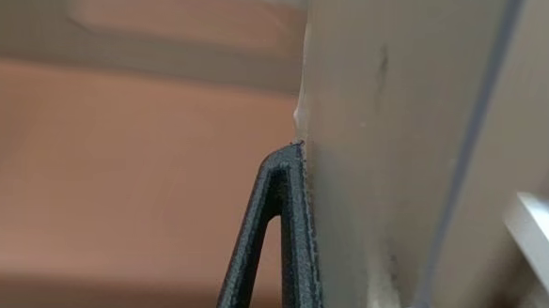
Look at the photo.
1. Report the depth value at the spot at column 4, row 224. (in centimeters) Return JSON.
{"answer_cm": 67.0}
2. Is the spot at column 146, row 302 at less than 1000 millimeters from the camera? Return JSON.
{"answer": true}
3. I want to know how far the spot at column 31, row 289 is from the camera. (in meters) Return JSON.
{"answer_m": 0.647}
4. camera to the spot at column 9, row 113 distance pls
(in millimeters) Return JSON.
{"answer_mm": 831}
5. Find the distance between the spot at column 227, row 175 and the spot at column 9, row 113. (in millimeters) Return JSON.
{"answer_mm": 315}
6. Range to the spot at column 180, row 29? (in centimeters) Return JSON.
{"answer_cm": 97.5}
